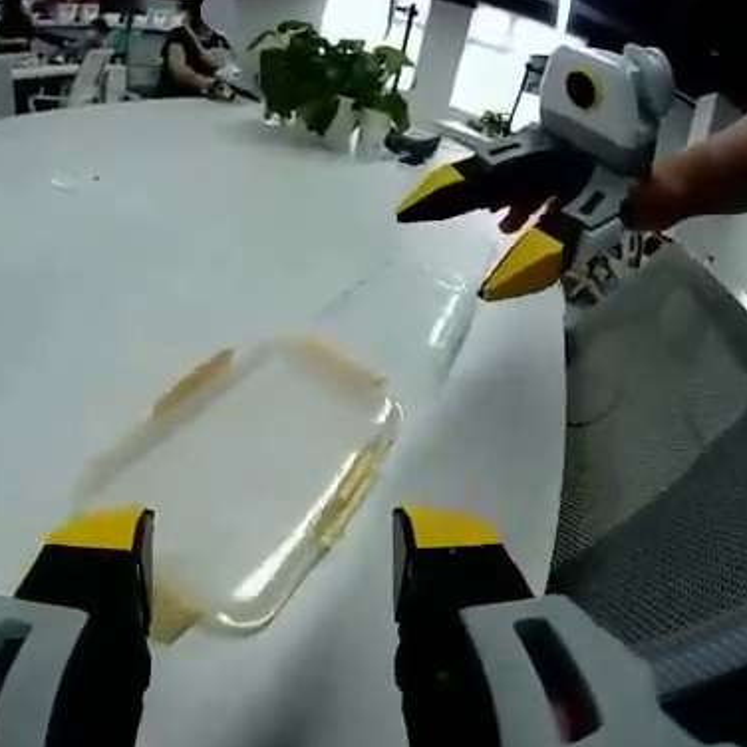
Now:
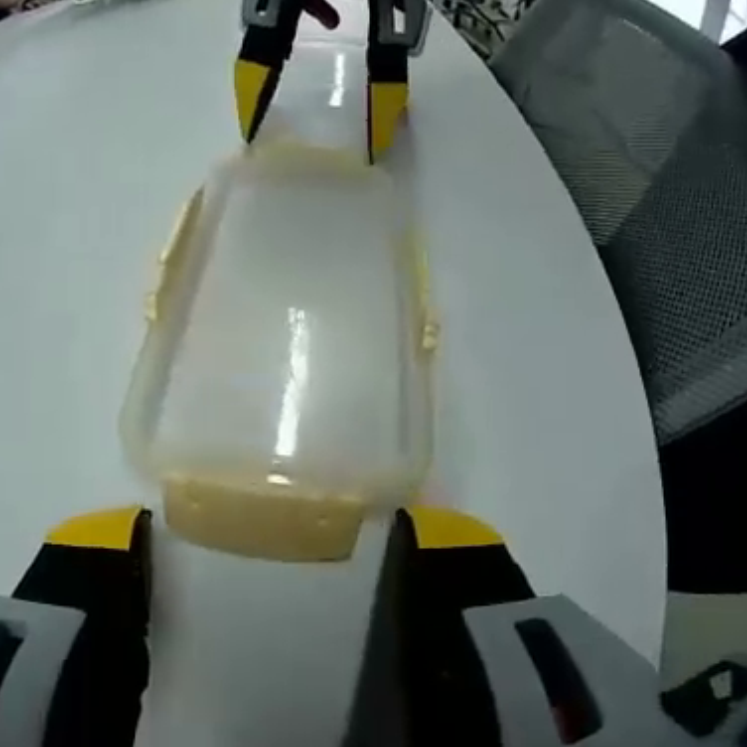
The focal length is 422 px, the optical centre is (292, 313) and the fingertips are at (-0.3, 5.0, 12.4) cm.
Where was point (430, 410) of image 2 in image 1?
[295, 588]
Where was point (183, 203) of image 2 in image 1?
[214, 351]
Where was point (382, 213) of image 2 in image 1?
[365, 434]
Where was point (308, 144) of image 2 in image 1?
[349, 357]
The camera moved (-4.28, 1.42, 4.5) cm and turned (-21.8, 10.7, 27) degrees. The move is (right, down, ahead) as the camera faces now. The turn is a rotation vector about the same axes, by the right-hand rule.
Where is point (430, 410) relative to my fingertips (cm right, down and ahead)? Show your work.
In image 1: (295, 588)
Lens distortion: too large to triangulate
Depth ≈ 15.1 cm
Right of the camera ≈ 5.2 cm
Down from the camera ≈ 3.7 cm
From the fingertips = (right, down, depth) − fingertips = (5.2, 3.7, 15.1) − (-0.3, 5.0, 12.4) = (5.5, -1.3, 2.7) cm
Between the fingers? no
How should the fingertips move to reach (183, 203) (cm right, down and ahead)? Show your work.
In image 1: (214, 351)
Lens distortion: too large to triangulate
Depth ≈ 22.0 cm
Right of the camera ≈ -5.9 cm
Down from the camera ≈ -6.0 cm
From the fingertips = (right, down, depth) − fingertips = (-5.9, -6.0, 22.0) − (-0.3, 5.0, 12.4) = (-5.6, -11.0, 9.6) cm
Between the fingers? no
